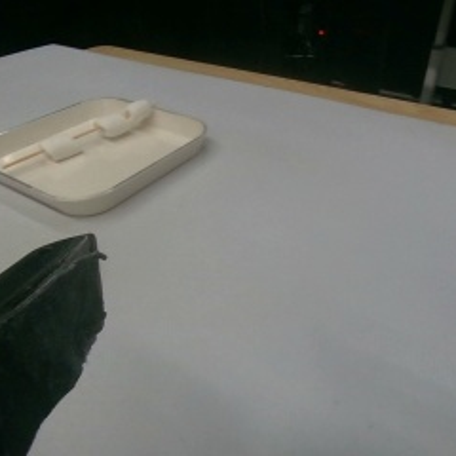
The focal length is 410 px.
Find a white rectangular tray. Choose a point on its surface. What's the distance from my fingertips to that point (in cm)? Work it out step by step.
Where the fingertips would meet: pixel (292, 259), depth ≈ 11.2 cm
White rectangular tray: pixel (145, 181), depth ≈ 30.5 cm
Ahead = object depth - fingertip depth = 30.5 - 11.2 = 19.3 cm
Right of the fingertips ≈ -9.3 cm
Down from the fingertips ≈ -4.4 cm
Straight-line distance = √(ahead² + right² + down²) = √(19.3² + (-9.3)² + (-4.4)²) = 21.9 cm
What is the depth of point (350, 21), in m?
1.701
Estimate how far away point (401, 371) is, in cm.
18.9
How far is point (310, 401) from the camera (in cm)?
17.8
